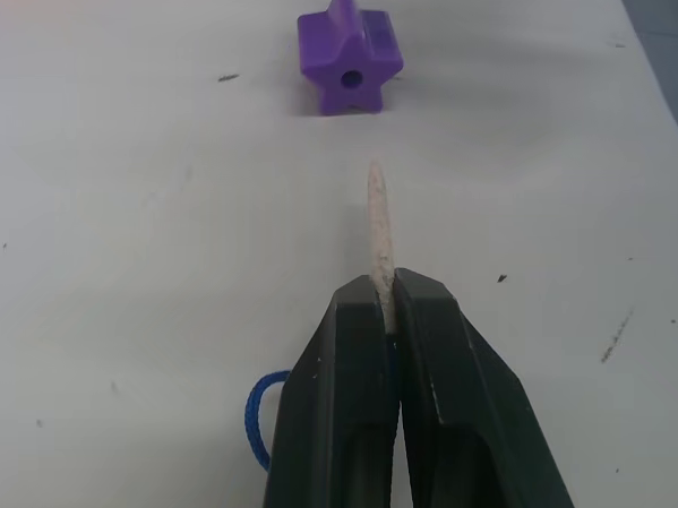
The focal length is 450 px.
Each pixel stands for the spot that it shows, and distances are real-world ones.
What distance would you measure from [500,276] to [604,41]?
5.31 inches

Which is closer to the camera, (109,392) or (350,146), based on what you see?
(109,392)

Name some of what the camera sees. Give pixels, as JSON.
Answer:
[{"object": "lace", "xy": [255, 419]}]

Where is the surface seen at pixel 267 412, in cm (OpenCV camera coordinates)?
(-1.7, 3.7, 10.5)

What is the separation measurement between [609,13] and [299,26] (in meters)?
0.147

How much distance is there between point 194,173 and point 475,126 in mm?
98

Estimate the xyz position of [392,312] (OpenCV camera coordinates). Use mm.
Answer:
(10, 11, 88)

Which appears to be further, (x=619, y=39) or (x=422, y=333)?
(x=619, y=39)

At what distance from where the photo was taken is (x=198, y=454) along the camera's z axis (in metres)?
0.102

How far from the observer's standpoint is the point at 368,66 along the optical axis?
0.463 feet

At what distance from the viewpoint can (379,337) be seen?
2.78 inches

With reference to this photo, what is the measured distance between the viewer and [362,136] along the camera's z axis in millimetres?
153

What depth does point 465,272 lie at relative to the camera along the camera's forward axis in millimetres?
125

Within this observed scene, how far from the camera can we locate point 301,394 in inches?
2.60

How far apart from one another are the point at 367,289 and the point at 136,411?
0.066 m

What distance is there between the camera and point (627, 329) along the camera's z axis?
0.390 ft

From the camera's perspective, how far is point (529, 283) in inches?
4.90

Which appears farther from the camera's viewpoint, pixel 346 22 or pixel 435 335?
pixel 346 22
